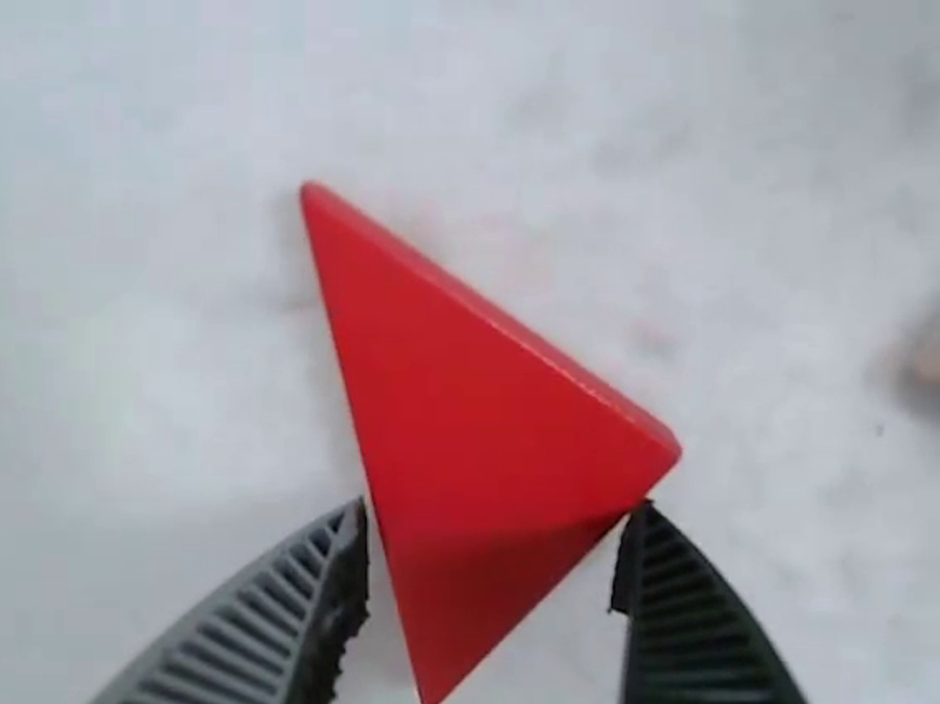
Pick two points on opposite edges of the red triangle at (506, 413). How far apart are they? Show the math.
Physical size ≈ 4.2 cm
Endpoints: (360, 449), (612, 388)
Apparent size = √((612 − 360)² + (449 − 388)²) = 259 px
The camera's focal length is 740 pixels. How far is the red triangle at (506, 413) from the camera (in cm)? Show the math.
Distance from the camera = focal length × physical size ÷ apparent size = 740 × 4.2 ÷ 259 = 12.0 cm
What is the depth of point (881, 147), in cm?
10.9
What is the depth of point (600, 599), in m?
0.142
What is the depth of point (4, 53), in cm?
10.8
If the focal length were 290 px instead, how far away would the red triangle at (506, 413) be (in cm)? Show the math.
Distance from the camera = focal length × physical size ÷ apparent size = 290 × 4.2 ÷ 259 = 4.7 cm
